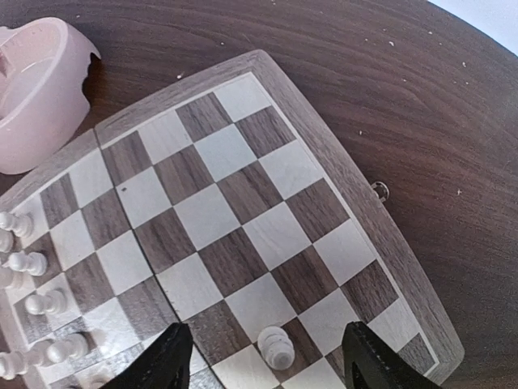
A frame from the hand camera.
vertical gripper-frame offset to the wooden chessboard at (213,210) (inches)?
On the wrist cam picture, the wooden chessboard is away from where the fingers aim, vertically, by 0.5 in up.

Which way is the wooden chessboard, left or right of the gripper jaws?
With the gripper as reference, the wooden chessboard sits to the left.

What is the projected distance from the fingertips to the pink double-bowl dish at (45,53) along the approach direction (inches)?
Depth-wise, along the approach, the pink double-bowl dish lies in front of the fingers by 6.9 in.

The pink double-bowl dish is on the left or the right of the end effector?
From the hand's current position, the pink double-bowl dish is to the left.

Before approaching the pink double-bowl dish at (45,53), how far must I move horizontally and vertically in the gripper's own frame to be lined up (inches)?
Aligning the claw with the pink double-bowl dish at (45,53) in the gripper frame takes 9.0 in left and 5.5 in up.

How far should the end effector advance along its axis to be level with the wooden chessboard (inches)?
The axial distance from the jaws to the wooden chessboard is 3.1 in.

